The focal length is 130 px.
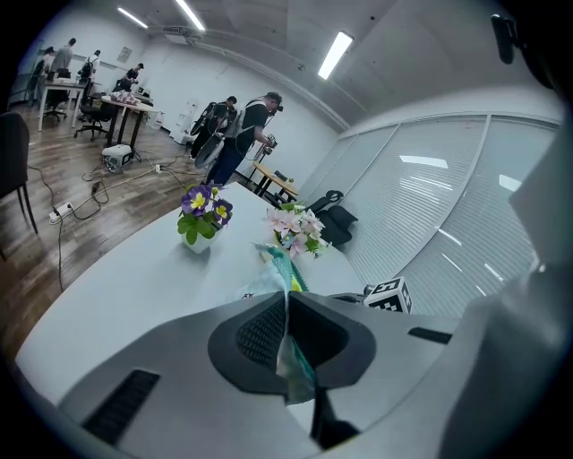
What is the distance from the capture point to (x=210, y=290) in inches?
8.92

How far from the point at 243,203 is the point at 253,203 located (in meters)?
0.090

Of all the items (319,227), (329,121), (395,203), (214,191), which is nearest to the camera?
(214,191)

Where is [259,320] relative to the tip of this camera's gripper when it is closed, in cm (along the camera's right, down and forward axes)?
(-2.3, 0.1, -4.1)

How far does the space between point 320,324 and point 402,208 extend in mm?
1107

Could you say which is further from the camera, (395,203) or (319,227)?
(395,203)

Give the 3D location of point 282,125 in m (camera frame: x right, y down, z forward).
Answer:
(-0.055, -2.527, 2.909)

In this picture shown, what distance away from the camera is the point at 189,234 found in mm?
204

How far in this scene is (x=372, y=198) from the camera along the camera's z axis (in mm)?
1119

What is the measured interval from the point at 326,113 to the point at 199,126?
288.9 centimetres

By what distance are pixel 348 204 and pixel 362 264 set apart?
745 mm

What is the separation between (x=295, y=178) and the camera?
3375 mm

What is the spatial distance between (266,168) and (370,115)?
8.097ft

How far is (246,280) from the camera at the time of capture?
0.993ft

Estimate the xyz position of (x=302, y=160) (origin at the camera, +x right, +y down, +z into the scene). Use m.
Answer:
(0.444, -1.671, 3.231)

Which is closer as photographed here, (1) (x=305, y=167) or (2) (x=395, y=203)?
(2) (x=395, y=203)

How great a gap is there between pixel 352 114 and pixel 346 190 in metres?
2.615

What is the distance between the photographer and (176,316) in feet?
0.500

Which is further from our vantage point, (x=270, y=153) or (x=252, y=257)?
(x=270, y=153)

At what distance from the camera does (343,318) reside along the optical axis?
61 mm

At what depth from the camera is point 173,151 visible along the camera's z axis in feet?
7.200

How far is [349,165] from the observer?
6.007 feet

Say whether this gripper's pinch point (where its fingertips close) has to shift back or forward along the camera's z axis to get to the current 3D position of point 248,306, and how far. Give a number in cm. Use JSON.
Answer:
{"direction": "back", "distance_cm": 3.2}

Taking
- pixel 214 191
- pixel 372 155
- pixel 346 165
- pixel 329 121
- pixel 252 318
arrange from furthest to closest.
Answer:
pixel 329 121 → pixel 346 165 → pixel 372 155 → pixel 214 191 → pixel 252 318

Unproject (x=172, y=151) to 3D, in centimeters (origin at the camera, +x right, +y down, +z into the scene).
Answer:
(-237.5, -158.0, 215.8)

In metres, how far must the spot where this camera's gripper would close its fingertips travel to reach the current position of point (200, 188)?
0.218

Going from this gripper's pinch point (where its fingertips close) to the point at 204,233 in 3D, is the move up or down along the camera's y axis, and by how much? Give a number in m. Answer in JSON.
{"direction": "up", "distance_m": 0.042}
